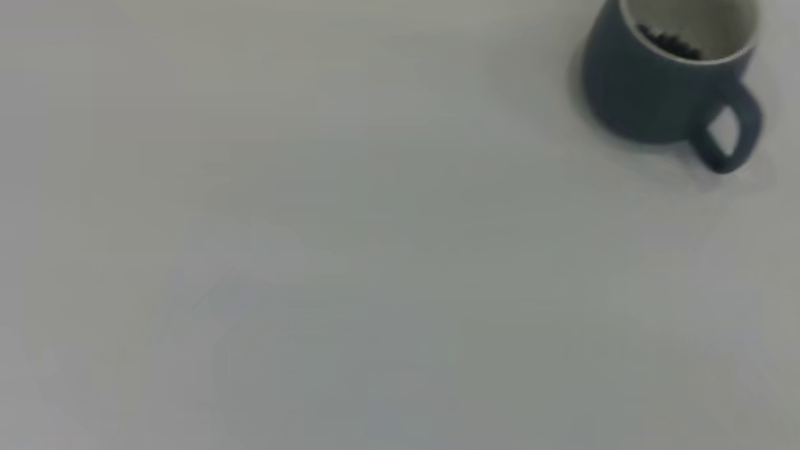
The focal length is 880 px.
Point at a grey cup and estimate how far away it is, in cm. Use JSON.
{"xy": [668, 63], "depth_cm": 48.5}
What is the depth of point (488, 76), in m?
0.56
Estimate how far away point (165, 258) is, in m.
0.50
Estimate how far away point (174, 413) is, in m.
0.48
